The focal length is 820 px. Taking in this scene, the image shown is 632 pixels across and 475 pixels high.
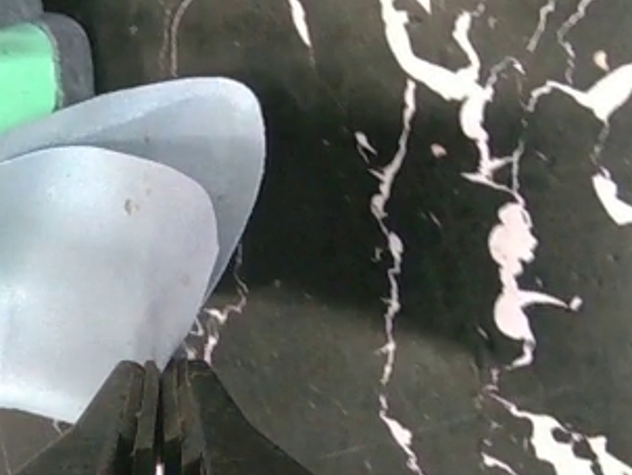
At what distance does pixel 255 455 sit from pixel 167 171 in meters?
0.06

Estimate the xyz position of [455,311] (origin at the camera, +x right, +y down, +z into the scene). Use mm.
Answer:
(29, 16, 179)

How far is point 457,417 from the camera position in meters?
0.19

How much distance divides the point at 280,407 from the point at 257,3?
0.09 metres

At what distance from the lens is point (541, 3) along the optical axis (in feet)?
0.52

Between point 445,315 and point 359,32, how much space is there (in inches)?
2.42

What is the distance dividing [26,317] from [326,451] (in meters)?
0.08

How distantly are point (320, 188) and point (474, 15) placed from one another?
1.80 inches

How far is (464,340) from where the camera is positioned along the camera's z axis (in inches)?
7.11

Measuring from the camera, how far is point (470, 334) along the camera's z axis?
180 millimetres

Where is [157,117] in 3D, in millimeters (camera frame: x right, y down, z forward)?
(-28, -21, 144)

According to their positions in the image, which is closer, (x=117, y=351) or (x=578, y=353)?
(x=117, y=351)

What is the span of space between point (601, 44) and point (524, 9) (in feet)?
0.05

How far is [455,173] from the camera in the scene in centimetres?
17.1

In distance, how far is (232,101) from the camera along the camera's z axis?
0.495ft

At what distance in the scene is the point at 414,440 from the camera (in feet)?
0.63

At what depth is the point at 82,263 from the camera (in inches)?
5.92

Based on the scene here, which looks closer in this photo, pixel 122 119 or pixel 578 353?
pixel 122 119

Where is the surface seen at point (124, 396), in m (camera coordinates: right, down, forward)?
(-0.028, 0.023, 0.117)

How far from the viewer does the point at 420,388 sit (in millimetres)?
186

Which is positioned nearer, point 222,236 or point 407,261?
point 222,236
